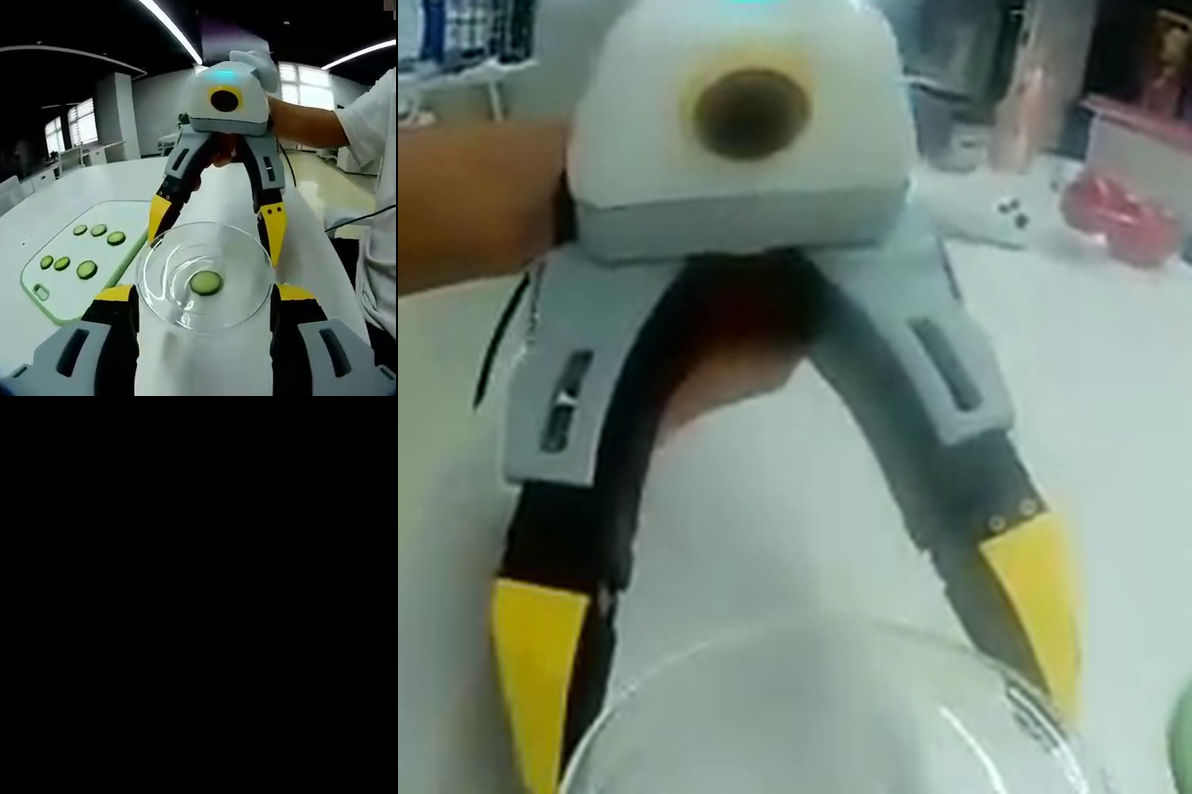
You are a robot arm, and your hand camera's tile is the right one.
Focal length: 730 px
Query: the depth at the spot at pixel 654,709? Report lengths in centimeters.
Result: 13.7 cm
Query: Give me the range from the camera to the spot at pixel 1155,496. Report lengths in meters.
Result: 0.308 m
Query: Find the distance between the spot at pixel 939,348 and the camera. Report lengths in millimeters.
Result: 167 mm
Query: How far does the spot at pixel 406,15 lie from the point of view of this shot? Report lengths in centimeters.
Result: 492.0 cm
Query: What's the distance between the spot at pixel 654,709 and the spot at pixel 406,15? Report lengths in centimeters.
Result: 675.2 cm
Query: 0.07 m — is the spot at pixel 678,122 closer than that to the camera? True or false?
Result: False
